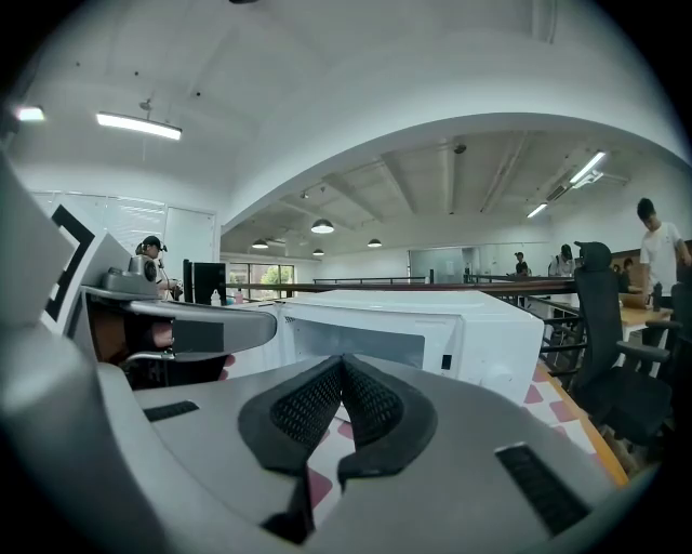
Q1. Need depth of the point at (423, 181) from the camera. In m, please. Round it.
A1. Around 3.5 m.

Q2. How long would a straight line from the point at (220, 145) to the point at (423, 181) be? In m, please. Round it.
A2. About 4.4 m apart.

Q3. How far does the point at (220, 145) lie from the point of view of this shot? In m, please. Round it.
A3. Estimated at 2.1 m.

